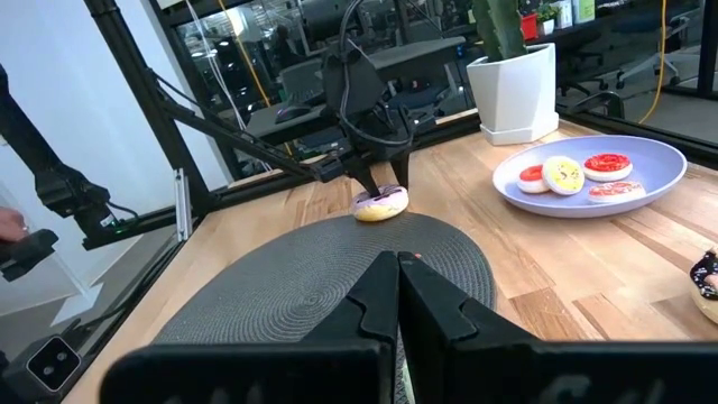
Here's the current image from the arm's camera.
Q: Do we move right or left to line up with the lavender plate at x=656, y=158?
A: right
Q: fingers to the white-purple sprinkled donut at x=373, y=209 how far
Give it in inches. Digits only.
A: 15.0
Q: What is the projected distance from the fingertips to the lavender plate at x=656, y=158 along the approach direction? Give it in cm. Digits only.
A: 30.9
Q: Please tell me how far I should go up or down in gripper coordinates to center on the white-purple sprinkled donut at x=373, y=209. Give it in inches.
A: down by 4.9
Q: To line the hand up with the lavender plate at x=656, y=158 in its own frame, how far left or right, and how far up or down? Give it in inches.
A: right by 12.6 and down by 1.6
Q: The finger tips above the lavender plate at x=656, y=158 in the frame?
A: no
